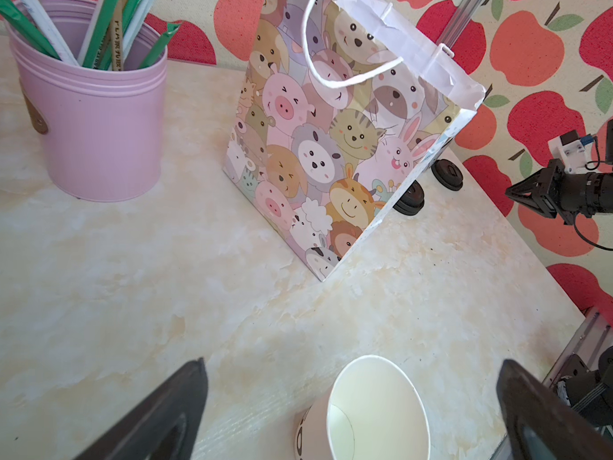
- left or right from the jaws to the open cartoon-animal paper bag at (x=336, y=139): left
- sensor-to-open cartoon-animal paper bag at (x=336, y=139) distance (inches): 12
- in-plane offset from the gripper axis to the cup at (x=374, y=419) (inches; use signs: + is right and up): (1, -9)
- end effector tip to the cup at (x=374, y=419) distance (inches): 10
